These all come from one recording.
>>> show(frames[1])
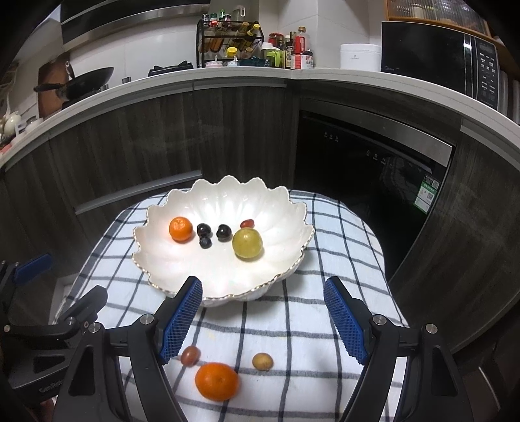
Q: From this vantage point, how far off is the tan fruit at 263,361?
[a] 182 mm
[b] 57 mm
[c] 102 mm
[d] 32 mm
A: a
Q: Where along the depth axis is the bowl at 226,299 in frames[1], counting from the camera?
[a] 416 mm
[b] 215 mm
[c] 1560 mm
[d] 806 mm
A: b
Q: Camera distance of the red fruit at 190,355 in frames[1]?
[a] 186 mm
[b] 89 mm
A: a
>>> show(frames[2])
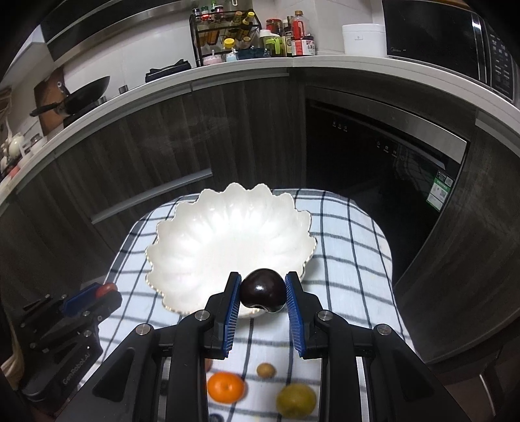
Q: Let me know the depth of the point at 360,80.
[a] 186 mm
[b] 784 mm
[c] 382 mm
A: c
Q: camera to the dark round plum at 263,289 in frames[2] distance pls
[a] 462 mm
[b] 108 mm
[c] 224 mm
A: b
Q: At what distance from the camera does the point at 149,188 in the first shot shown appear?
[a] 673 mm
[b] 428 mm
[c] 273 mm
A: a
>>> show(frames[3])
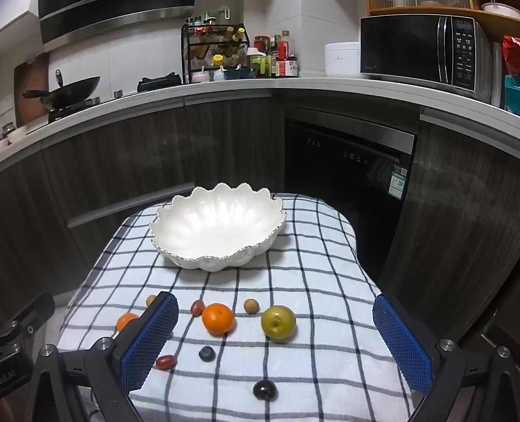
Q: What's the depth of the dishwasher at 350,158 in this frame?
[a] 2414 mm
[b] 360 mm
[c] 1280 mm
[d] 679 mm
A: d
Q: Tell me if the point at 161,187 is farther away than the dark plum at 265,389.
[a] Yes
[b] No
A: a
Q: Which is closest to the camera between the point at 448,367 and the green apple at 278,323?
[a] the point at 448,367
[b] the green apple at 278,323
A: a
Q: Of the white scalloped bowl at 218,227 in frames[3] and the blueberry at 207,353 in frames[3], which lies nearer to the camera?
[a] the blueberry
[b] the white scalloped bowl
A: a
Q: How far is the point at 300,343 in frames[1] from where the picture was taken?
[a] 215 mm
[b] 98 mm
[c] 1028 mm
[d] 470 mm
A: a
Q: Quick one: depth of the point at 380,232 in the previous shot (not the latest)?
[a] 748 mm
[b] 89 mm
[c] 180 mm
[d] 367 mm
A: d
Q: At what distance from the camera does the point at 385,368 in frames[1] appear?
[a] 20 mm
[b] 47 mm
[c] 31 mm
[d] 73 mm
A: b
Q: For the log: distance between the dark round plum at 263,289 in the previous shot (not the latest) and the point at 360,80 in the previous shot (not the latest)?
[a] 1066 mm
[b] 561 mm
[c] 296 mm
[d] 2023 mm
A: b
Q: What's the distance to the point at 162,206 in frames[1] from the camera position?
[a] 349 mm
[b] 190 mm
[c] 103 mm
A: a
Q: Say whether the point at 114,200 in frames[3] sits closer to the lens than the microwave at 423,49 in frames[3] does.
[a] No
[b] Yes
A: a
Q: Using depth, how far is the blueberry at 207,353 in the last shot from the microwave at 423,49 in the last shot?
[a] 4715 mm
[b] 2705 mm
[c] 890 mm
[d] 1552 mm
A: c
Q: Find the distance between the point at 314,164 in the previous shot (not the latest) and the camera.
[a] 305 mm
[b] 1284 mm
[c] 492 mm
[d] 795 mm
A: d
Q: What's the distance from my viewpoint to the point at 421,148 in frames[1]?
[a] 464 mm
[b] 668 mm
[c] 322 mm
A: c
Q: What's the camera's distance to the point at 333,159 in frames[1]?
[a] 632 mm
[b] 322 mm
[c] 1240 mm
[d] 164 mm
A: a
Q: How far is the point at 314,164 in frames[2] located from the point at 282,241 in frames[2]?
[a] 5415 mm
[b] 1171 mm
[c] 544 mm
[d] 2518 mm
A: c
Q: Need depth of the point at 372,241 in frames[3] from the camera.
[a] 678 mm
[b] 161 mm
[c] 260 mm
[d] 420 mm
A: a
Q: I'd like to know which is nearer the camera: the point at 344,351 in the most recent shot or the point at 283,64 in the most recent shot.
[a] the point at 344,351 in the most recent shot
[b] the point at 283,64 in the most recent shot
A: a
